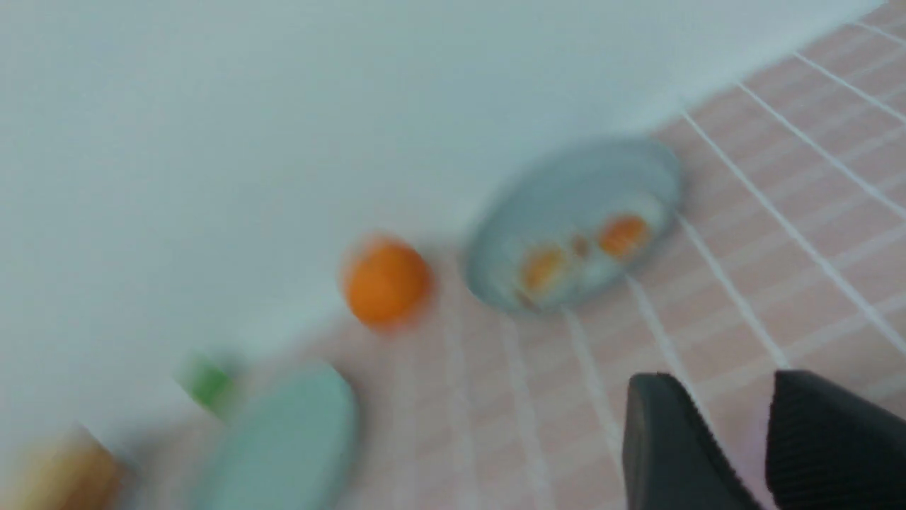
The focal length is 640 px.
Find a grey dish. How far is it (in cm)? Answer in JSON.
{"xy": [570, 190], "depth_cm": 53.7}
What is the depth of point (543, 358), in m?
0.42
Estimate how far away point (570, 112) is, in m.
0.55
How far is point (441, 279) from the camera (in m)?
0.57
